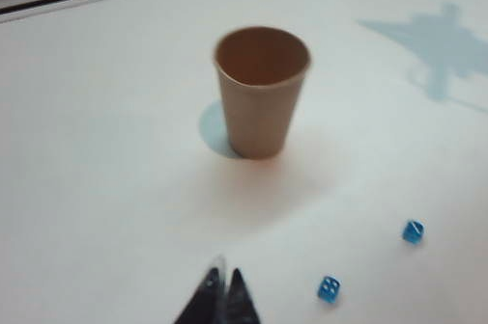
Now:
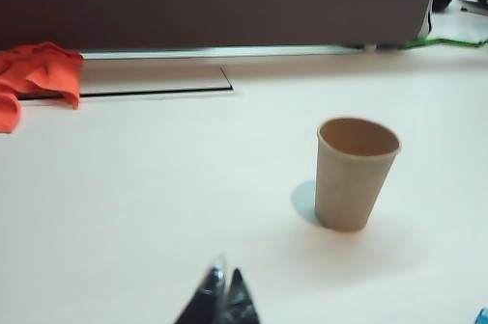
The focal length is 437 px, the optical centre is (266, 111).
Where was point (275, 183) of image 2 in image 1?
[178, 113]
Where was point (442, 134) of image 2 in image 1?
[351, 11]
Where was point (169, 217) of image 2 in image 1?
[55, 188]
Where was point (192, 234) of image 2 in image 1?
[88, 204]
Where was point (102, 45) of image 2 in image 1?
out of view
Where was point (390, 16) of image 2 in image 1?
out of view
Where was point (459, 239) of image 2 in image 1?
[379, 138]
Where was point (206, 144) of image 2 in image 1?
[84, 76]
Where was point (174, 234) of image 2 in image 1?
[65, 210]
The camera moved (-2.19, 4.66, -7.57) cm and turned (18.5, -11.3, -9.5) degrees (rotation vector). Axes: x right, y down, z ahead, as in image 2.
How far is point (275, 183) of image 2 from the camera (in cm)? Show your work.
Same point in image 1: (178, 113)
Lens distortion: small
Corrected for the turn = (178, 113) rotated by (-18.5, 11.3, 9.5) degrees = (252, 249)
Shift in y = 249 - 183 = 66 px
Pixels from centre = 249 - 111 = 138 px
Depth = (focal length * move down - pixels from centre * move ahead) / shift = (437 * 4.66 - 138 * (-7.57)) / 66 = (2036.42 - (-1044.66)) / 66 = 3081.08 / 66 = 46.7 cm
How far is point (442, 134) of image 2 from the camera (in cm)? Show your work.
Same point in image 1: (351, 11)
Lens distortion: small
Corrected for the turn = (351, 11) rotated by (-18.5, 11.3, 9.5) degrees = (448, 176)
Shift in y = 176 - 134 = 42 px
Pixels from centre = 176 - 111 = 65 px
Depth = (focal length * move down - pixels from centre * move ahead) / shift = (437 * 4.66 - 65 * (-7.57)) / 42 = (2036.42 - (-492.05)) / 42 = 2528.47 / 42 = 60.2 cm
